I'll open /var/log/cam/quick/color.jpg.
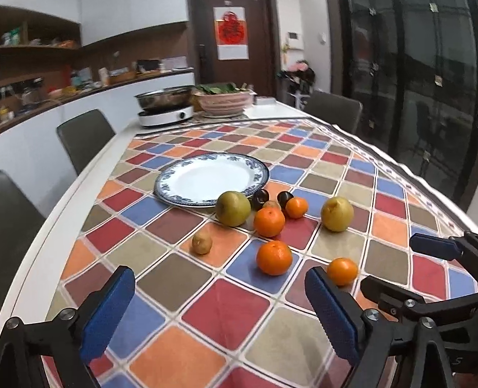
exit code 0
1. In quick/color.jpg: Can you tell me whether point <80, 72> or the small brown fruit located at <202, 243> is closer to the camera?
The small brown fruit located at <202, 243>.
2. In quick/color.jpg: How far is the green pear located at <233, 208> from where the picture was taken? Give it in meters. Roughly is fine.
0.29 m.
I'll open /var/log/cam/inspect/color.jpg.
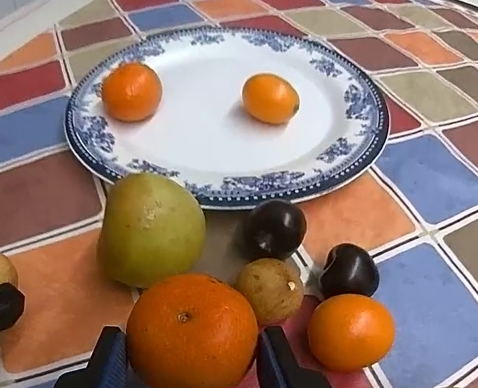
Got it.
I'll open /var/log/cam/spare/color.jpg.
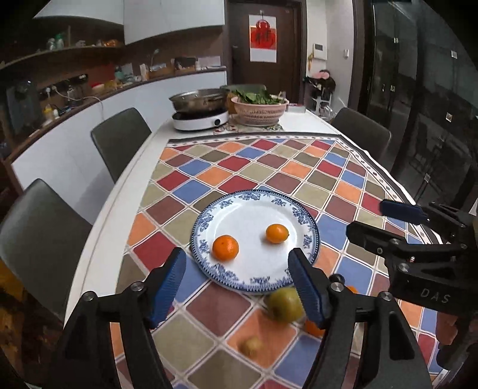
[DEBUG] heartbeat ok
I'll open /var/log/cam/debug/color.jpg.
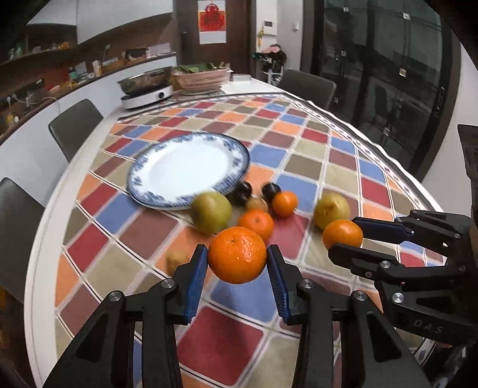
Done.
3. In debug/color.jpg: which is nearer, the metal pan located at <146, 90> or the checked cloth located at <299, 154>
The checked cloth.
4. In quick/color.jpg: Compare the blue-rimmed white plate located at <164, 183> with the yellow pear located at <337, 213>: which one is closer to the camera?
The yellow pear.
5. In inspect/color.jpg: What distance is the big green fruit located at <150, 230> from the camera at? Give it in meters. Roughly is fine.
0.15 m.
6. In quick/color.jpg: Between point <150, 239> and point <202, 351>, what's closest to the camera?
Point <202, 351>.
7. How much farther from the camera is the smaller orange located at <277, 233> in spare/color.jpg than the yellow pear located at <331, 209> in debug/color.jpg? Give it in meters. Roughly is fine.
0.09 m.
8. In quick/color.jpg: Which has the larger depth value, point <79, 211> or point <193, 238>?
Point <79, 211>.
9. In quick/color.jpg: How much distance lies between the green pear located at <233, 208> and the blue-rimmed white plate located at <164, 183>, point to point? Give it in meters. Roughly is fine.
0.18 m.
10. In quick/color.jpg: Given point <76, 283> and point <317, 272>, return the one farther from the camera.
Point <76, 283>.
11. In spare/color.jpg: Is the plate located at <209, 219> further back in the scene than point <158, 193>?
No.
